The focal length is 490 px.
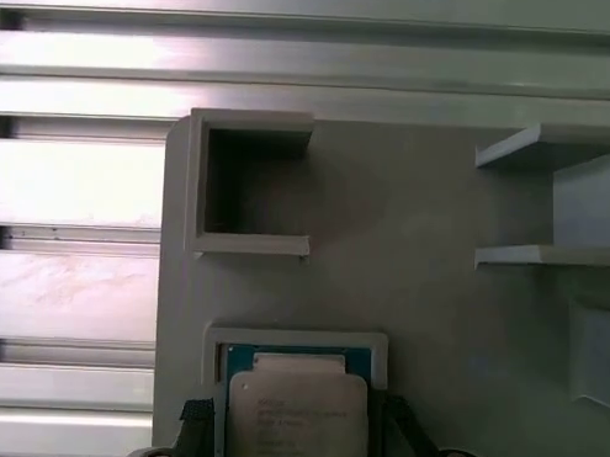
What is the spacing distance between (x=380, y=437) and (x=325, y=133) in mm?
100

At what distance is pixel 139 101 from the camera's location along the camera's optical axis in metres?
0.17

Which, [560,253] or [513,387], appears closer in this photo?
[560,253]

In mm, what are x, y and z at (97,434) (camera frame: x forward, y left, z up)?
(166, 72, -72)

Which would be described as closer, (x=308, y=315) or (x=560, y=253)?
(x=560, y=253)

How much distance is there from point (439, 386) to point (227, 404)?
72 mm

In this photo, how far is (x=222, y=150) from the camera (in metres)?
0.15

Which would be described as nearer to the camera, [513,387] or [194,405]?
[194,405]

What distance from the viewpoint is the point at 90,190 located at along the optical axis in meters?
0.17

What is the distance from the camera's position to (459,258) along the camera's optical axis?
0.17m

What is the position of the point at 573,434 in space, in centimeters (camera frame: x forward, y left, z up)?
(17.3, -9.1, -7.0)

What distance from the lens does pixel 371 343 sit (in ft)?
0.51

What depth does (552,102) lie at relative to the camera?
186mm

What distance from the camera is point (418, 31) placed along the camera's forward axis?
184mm

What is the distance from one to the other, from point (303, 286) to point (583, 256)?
0.08 m

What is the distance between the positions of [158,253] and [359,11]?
0.12 m

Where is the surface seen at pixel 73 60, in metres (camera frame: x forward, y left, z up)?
(0.172, 0.085, 0.061)

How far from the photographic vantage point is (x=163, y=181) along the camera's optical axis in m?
0.17

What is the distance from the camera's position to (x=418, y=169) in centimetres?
17.3

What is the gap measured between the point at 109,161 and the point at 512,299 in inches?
5.88

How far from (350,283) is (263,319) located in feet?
0.10
